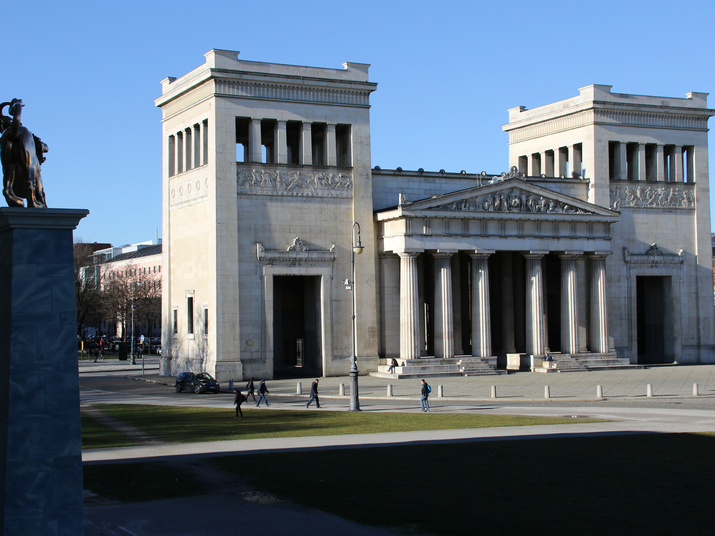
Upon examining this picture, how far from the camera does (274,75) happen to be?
5901 centimetres

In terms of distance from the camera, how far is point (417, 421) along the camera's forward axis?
3575 centimetres

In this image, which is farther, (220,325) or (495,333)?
(495,333)

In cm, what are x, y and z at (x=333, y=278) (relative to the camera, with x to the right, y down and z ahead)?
(-170, 77, 6063)

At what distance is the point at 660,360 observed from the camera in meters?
73.3

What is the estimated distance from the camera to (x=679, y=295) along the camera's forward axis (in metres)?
72.5

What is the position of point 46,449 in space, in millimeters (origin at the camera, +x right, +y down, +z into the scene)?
(-5344, 3122, 14439)

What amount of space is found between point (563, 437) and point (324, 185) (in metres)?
34.1

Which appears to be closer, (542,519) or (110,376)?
(542,519)

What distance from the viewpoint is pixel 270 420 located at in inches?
1440

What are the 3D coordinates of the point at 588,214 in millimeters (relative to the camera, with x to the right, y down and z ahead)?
(18225, -4248, 66093)

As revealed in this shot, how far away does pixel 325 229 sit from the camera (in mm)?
60723

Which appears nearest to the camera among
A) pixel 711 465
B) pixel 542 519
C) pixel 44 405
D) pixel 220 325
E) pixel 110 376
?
pixel 44 405

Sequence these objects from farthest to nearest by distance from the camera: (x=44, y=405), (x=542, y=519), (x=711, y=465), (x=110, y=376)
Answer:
(x=110, y=376) → (x=711, y=465) → (x=542, y=519) → (x=44, y=405)

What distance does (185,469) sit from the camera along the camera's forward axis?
79.6ft

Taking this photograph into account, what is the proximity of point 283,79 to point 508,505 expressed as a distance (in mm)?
44829

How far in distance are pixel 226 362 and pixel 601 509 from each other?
4016 cm

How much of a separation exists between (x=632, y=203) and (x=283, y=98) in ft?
104

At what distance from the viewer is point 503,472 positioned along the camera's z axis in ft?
77.8

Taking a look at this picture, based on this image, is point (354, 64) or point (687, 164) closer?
point (354, 64)

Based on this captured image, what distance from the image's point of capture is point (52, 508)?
14416mm

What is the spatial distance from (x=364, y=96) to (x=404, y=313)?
16514 mm

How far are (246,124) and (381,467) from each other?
42.1 metres
